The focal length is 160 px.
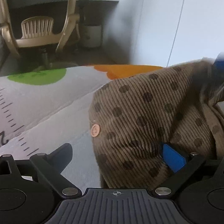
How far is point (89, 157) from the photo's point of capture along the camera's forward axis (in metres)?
0.190

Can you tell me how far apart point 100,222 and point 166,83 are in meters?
0.136

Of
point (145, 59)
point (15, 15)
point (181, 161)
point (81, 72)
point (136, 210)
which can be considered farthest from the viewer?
point (145, 59)

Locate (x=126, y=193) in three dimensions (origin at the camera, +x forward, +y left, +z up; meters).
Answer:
(0.061, -0.006, -0.034)

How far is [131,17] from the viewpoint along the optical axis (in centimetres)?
101.2

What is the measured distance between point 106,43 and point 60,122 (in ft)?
4.964

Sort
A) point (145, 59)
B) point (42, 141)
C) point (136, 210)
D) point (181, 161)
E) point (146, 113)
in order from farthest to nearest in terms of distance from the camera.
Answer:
1. point (145, 59)
2. point (42, 141)
3. point (146, 113)
4. point (181, 161)
5. point (136, 210)

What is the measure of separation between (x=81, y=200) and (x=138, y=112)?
0.098 metres

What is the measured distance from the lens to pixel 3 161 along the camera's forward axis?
0.076 m

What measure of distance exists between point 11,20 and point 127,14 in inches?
33.08

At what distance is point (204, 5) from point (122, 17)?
0.803 metres

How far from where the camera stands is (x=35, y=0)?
2.127 ft

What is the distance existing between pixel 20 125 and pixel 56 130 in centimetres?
6.0

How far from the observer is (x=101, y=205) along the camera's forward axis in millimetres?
53

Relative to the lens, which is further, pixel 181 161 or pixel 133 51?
pixel 133 51

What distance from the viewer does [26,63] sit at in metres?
0.897

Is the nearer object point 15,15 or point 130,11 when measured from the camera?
point 15,15

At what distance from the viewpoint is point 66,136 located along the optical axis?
209 mm

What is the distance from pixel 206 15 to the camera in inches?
19.09

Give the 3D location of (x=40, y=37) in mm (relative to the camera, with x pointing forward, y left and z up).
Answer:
(774, 414, 422)

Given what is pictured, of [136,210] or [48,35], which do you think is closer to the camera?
[136,210]

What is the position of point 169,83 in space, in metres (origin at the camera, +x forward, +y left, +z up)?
(0.149, -0.057, 0.028)

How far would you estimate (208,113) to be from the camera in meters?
0.156
